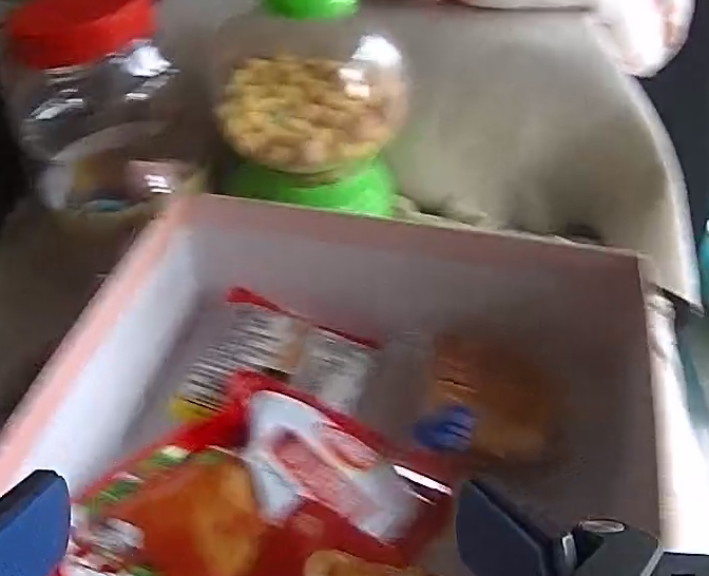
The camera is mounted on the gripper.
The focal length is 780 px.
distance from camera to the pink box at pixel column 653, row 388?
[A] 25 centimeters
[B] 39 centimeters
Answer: A
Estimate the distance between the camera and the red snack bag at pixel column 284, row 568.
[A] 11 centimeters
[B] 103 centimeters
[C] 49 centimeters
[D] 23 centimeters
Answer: D
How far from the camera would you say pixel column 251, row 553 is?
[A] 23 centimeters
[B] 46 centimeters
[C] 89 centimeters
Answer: A
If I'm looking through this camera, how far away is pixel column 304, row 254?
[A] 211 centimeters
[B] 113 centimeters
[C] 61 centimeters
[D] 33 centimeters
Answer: D
